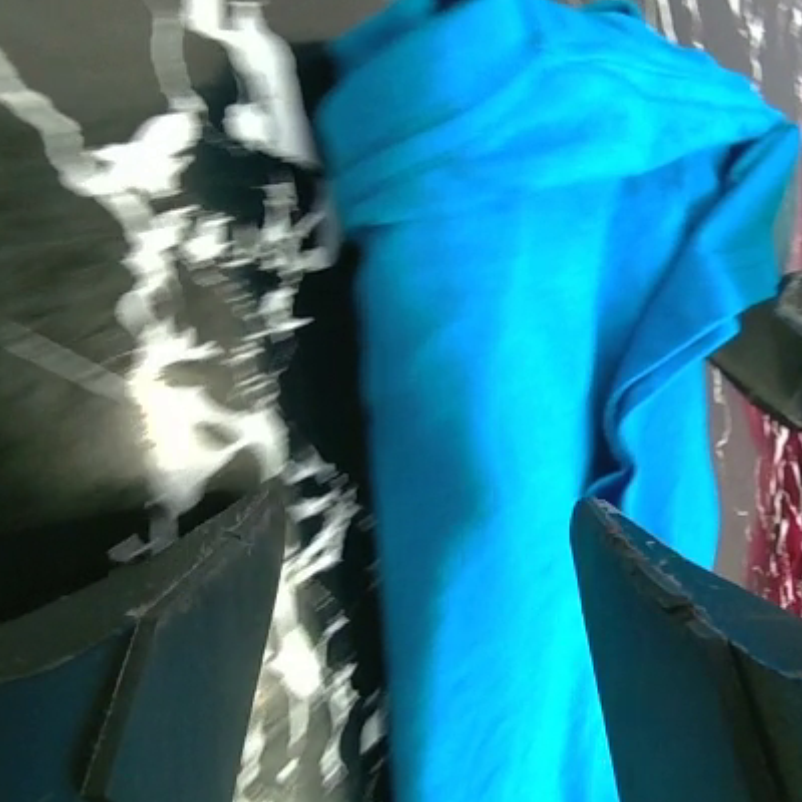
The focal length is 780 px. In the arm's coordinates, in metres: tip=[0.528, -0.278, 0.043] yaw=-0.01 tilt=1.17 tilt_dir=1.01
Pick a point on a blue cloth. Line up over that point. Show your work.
Blue cloth: pixel (560, 183)
Where the gripper would land: (321, 505)
Error right in the image ≈ 0.035 m
Error up in the image ≈ 0.071 m
Image right, in the arm's axes = (cos(yaw), sin(yaw)) = (cos(-0.01), sin(-0.01)) = (1.000, -0.010)
Image up, in the arm's axes = (-sin(yaw), cos(yaw)) = (0.010, 1.000)
Move = error right × image right + error up × image up = 0.035 × (1.000, -0.010) + 0.071 × (0.010, 1.000) = (0.036, 0.071) m
Goal = tip + move = (0.528, -0.278) + (0.036, 0.071) = (0.564, -0.207) m
Length of the move = √(0.036² + 0.071²) = 0.080 m
Lined up to begin with (within 0.02 m)? 0.080 ≥ 0.02, so no
